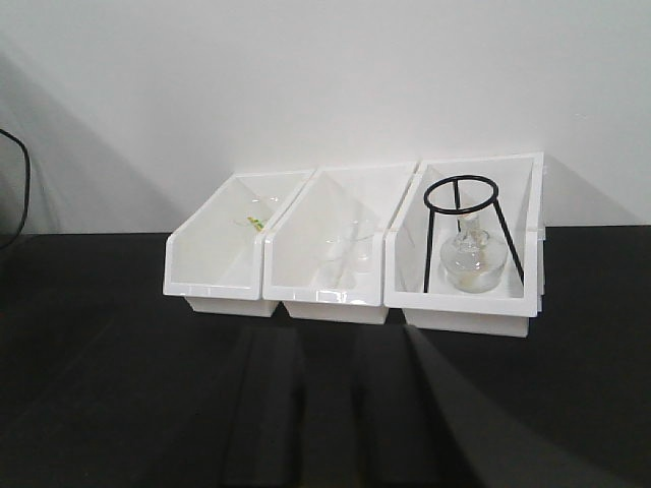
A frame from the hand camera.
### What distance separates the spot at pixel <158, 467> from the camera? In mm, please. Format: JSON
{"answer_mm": 70}

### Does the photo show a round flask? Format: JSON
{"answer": true}

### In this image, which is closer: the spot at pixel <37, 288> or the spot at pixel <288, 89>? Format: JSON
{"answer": "spot at pixel <288, 89>"}

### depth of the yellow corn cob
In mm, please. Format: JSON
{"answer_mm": null}

